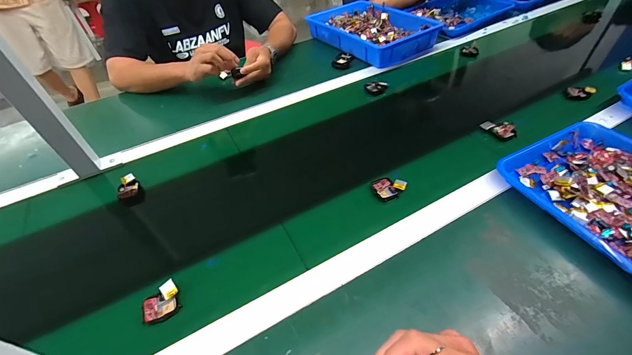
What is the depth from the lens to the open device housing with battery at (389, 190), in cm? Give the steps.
Edge pixels: (374, 194), (406, 181)
Real size parallel to the image plane ≈ 5.9 cm
Size in the image = √((406 − 374)² + (194 − 181)²) = 35 px
Focal length ≈ 300 px
Depth = focal length × real size ÷ size in the image = 300 × 5.9 ÷ 35 = 50.6 cm
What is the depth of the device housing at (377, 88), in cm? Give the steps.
Edge pixels: (363, 86), (388, 86)
Real size parallel to the image plane ≈ 6.3 cm
Size in the image = 388 − 363 = 25 px
Depth = focal length × real size ÷ size in the image = 300 × 6.3 ÷ 25 = 75.6 cm
